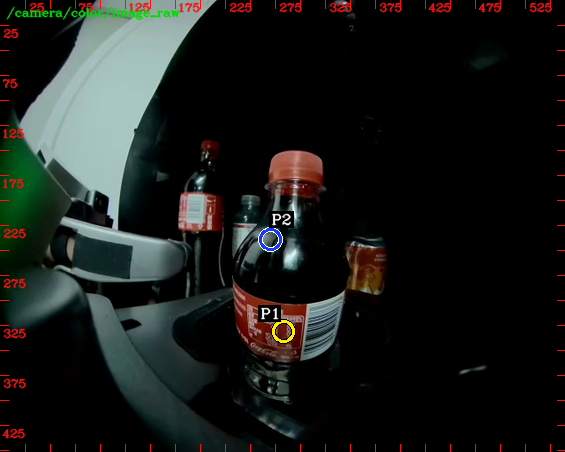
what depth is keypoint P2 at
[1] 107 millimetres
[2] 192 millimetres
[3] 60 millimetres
3
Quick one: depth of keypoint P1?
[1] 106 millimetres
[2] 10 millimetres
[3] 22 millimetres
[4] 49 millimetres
4
